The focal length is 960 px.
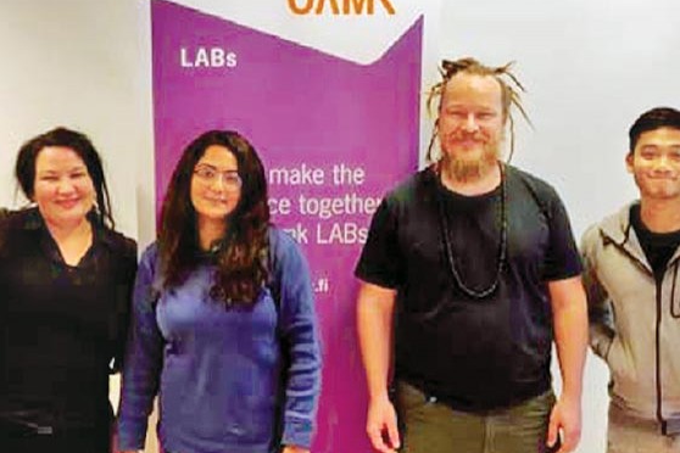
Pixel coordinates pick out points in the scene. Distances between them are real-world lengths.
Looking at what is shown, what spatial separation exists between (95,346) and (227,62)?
76cm

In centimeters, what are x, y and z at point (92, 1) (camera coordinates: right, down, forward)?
(-74, -67, 282)

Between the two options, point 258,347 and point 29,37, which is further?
point 29,37

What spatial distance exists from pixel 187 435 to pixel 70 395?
0.29 m

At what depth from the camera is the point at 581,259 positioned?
239 centimetres

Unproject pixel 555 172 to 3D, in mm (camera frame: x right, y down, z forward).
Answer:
(676, -171, 3071)

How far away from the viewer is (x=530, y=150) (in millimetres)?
3049

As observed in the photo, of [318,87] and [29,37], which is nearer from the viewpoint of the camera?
[318,87]

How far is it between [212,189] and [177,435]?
59cm

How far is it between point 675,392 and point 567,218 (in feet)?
1.57

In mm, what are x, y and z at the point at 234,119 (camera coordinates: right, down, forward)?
(-262, -264, 2357)

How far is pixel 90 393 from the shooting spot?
87.1 inches

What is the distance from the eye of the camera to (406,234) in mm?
2254

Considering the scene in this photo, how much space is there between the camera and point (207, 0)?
2.33 meters

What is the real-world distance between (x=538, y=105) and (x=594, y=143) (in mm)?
217

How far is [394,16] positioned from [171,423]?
113 cm

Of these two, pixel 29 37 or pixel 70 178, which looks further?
pixel 29 37

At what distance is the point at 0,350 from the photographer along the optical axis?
2.16 m

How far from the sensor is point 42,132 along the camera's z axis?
2.83 meters

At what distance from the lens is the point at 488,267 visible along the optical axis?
2.23 meters

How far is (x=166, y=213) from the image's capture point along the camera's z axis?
228 centimetres
